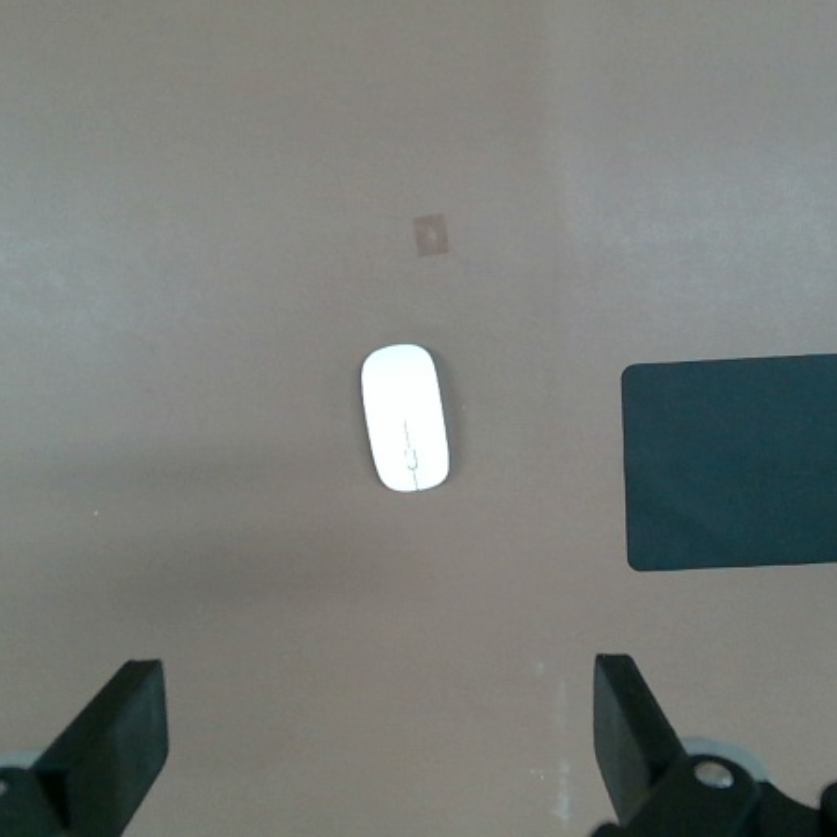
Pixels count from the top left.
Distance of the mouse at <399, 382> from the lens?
21.4 inches
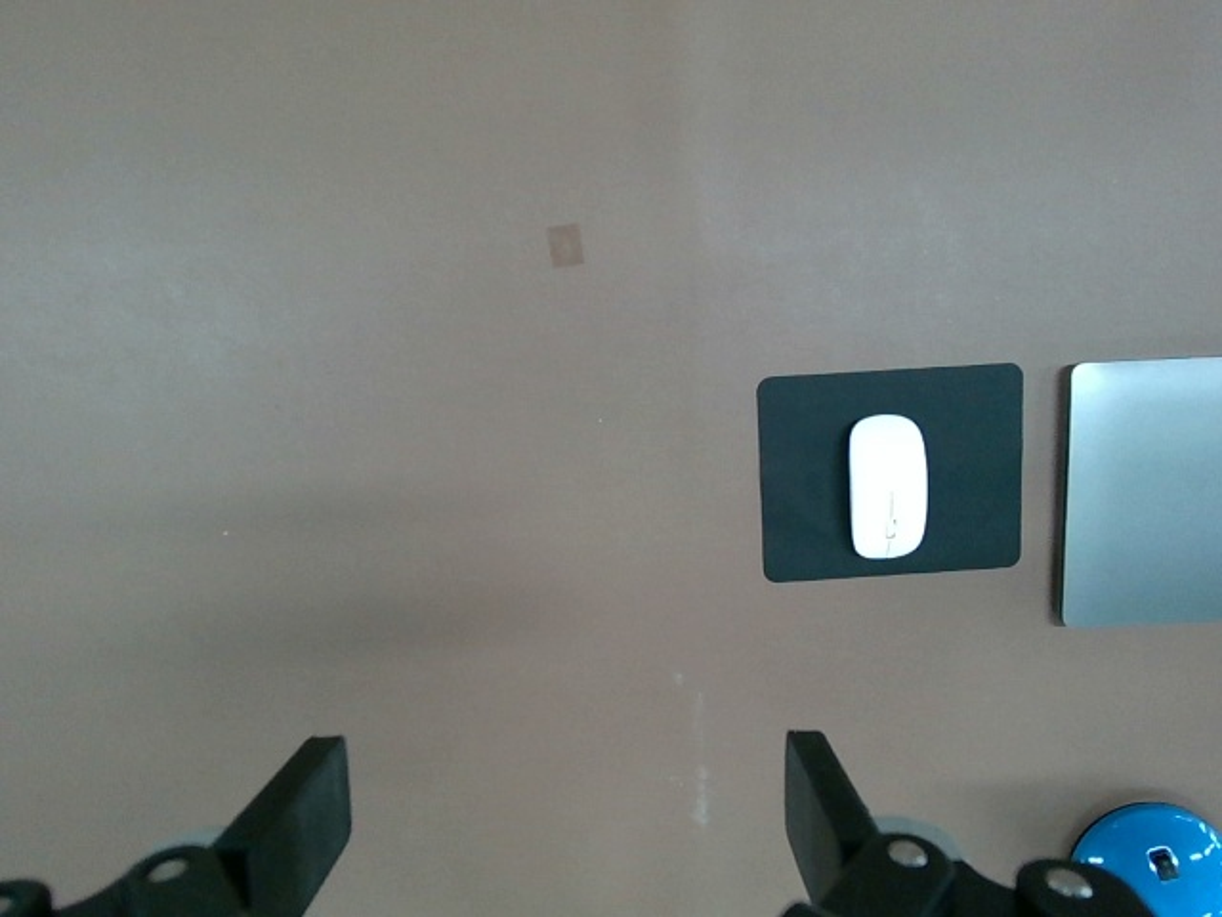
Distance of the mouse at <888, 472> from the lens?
22.3 inches
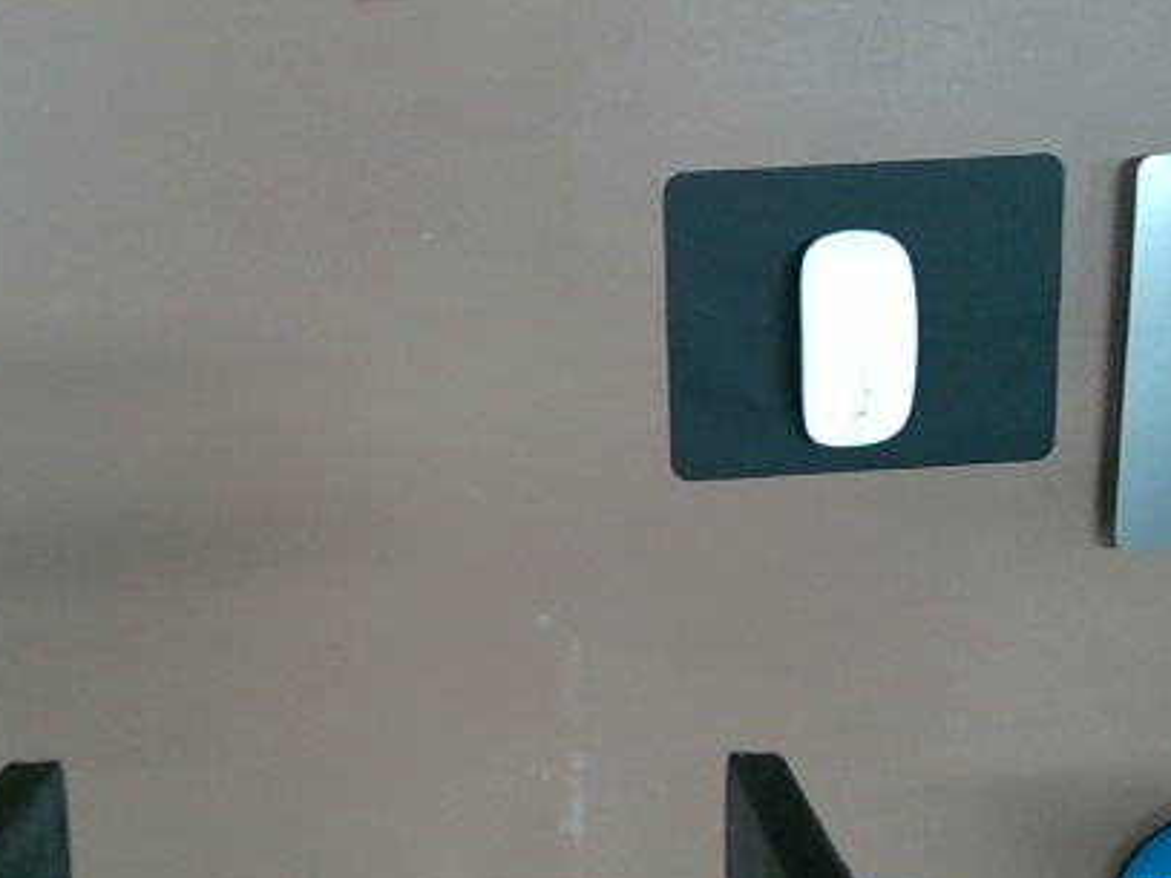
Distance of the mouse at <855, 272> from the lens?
22.3 inches
